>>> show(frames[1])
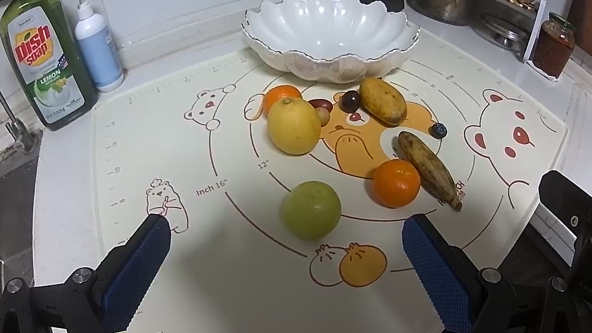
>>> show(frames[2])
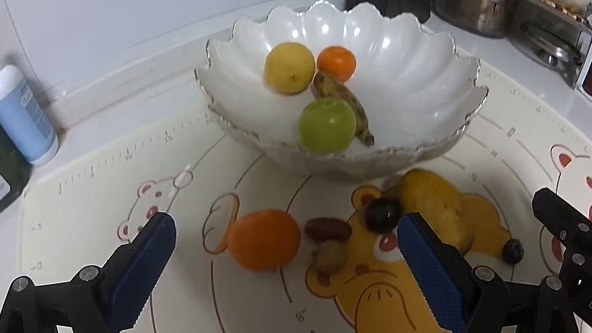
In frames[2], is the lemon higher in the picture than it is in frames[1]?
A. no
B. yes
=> B
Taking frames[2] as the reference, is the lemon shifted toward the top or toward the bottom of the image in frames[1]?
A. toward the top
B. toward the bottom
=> B
